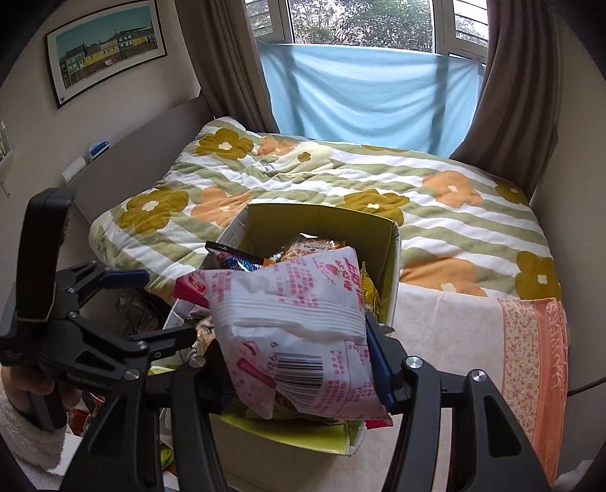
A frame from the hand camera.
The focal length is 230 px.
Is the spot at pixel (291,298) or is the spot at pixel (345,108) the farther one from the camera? The spot at pixel (345,108) sits farther back.
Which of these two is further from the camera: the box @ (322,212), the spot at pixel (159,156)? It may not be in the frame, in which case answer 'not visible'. The spot at pixel (159,156).
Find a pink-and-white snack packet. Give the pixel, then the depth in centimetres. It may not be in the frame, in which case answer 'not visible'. (295,322), 7.6 centimetres
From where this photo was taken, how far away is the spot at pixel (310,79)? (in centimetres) It's about 112.9 centimetres away.
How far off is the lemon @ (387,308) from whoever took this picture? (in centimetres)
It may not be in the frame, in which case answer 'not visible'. not visible
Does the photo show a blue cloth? Yes
